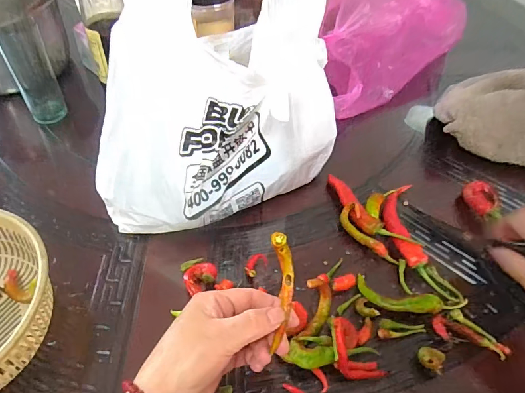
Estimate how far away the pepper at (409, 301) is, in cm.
36.4
